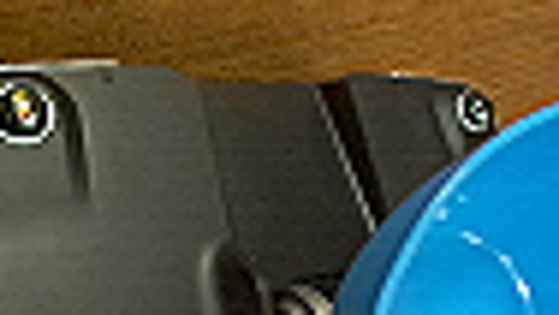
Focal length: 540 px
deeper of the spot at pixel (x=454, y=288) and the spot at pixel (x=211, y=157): The spot at pixel (x=211, y=157)
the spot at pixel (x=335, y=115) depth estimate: 67.6 centimetres
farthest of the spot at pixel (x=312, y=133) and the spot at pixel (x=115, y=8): The spot at pixel (x=115, y=8)
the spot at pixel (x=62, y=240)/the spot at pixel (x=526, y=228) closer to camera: The spot at pixel (x=526, y=228)
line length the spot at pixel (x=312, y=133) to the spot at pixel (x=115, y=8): 35.4 centimetres
